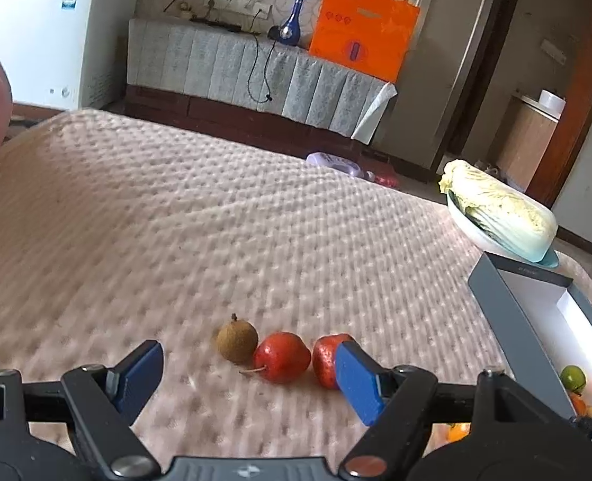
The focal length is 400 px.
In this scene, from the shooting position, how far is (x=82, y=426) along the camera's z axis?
0.213 feet

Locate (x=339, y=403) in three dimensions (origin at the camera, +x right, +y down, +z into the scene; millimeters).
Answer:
(29, 101, 232)

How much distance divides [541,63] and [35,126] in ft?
12.992

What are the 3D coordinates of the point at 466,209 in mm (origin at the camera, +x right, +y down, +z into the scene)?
(258, -48, 558)

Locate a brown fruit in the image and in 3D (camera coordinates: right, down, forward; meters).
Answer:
(236,341), at (-0.035, 0.060, 0.226)

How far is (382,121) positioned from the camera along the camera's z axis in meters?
2.116

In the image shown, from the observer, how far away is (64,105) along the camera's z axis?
146.6cm

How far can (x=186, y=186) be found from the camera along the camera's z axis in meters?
0.401

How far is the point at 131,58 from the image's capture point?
5.198ft

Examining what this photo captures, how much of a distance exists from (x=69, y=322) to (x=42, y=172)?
20.7 cm

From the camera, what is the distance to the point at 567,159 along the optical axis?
2.200m

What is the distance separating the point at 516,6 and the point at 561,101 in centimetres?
97.7

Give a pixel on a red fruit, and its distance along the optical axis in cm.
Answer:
(282, 364), 22.0 cm

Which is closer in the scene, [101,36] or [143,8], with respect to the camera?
[101,36]

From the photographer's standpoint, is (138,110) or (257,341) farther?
(138,110)

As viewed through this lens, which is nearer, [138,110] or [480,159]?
[138,110]

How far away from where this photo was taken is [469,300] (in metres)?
0.386

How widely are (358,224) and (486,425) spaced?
1.253 feet

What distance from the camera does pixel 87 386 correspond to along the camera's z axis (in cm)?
8.1
